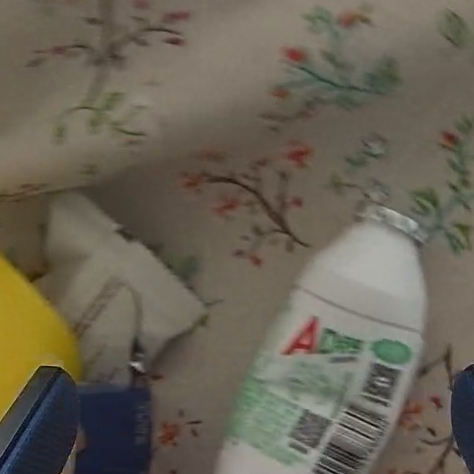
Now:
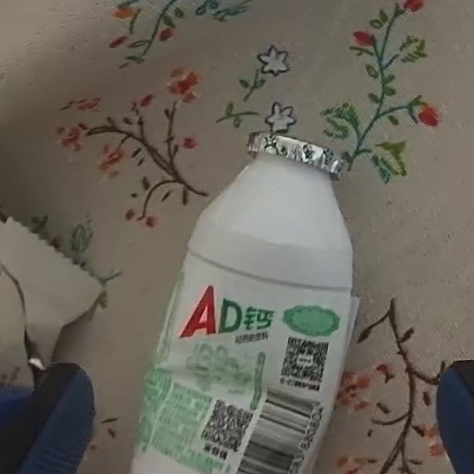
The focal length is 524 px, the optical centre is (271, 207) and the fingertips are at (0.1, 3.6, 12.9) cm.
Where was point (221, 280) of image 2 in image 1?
[324, 312]
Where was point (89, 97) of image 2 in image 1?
[216, 151]
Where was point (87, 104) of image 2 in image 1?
[213, 157]
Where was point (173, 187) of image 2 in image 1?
[281, 236]
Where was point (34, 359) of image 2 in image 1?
[136, 363]
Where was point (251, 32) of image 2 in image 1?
[361, 121]
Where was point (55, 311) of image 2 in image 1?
[163, 324]
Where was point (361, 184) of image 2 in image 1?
[435, 253]
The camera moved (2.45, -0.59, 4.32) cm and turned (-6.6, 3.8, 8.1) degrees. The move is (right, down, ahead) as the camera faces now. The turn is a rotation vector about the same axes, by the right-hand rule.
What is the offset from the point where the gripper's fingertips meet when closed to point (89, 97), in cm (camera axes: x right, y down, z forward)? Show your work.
Match in image 1: (216, 151)
Lens distortion: too large to triangulate
Depth by eye: about 17.5 cm
Right of the camera: about -6.5 cm
Down from the camera: about -3.9 cm
Offset = (right, down, depth) - fingertips = (-6.5, -3.9, 17.5) - (0.1, 3.6, 12.9) = (-6.6, -7.5, 4.6) cm
Is that point where the fingertips would close? no
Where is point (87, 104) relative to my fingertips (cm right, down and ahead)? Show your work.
Match in image 1: (213, 157)
Lens distortion: too large to triangulate
Depth by eye: about 17.9 cm
Right of the camera: about -6.7 cm
Down from the camera: about -3.7 cm
Offset = (right, down, depth) - fingertips = (-6.7, -3.7, 17.9) - (0.1, 3.6, 12.9) = (-6.8, -7.3, 5.0) cm
Is that point where the fingertips would close? no
